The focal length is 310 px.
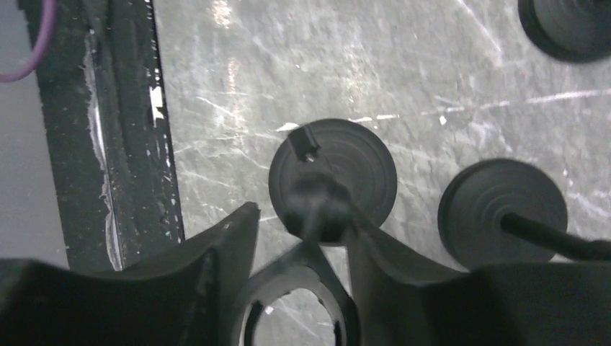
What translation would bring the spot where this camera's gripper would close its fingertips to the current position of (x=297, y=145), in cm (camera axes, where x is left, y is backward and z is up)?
(0.7, -13.0, 4.2)

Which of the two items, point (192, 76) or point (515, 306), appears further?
point (192, 76)

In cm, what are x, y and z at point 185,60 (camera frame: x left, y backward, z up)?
(11.8, -29.3, 10.4)

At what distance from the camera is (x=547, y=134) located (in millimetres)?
282

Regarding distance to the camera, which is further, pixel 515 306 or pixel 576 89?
pixel 576 89

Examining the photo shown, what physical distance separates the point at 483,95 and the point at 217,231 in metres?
0.273

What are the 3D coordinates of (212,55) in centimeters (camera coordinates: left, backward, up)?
(9.3, -29.1, 10.9)

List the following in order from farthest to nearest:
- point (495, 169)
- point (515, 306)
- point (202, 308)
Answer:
point (495, 169), point (202, 308), point (515, 306)

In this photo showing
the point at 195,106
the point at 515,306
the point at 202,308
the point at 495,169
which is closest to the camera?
the point at 515,306

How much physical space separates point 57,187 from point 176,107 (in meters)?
0.141

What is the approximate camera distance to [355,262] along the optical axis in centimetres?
10.9

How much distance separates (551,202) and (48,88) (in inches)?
18.72

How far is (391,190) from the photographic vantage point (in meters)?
0.281

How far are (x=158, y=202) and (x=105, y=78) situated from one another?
12.7 cm

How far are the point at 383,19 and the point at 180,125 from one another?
21.3 centimetres

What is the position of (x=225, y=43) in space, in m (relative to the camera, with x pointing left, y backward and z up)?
(0.079, -0.290, 0.119)

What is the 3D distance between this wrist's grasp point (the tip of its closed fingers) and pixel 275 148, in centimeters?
15.4

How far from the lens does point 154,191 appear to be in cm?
30.1

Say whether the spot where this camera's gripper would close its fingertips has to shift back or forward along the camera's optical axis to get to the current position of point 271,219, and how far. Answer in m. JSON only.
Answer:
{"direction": "forward", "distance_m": 0.149}

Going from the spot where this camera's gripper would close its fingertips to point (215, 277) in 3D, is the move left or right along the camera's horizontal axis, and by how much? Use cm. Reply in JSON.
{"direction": "left", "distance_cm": 2.1}

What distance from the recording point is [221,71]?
29.2cm

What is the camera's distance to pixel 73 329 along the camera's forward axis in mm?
41

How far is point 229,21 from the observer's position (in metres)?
0.289

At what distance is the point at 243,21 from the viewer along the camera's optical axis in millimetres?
288

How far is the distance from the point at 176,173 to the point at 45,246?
0.152 metres

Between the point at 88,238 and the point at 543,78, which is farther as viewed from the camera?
the point at 88,238

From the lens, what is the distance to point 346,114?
28.9 cm
